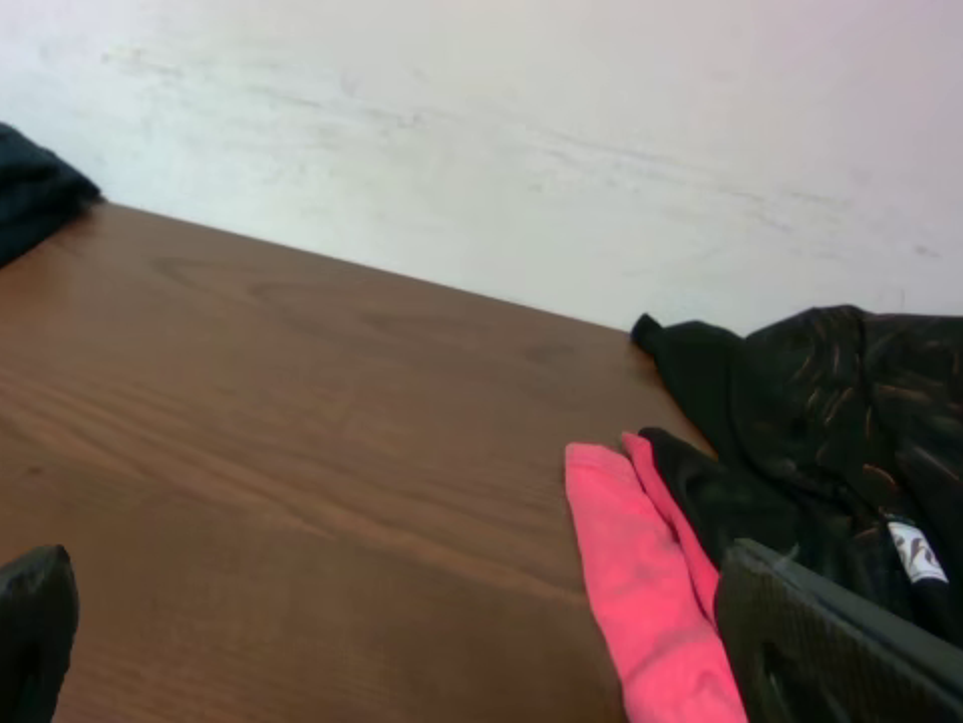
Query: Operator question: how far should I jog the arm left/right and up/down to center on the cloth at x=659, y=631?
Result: 4.9 in to the right; 6.7 in down.
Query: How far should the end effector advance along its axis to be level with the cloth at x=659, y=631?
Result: 6.0 in.
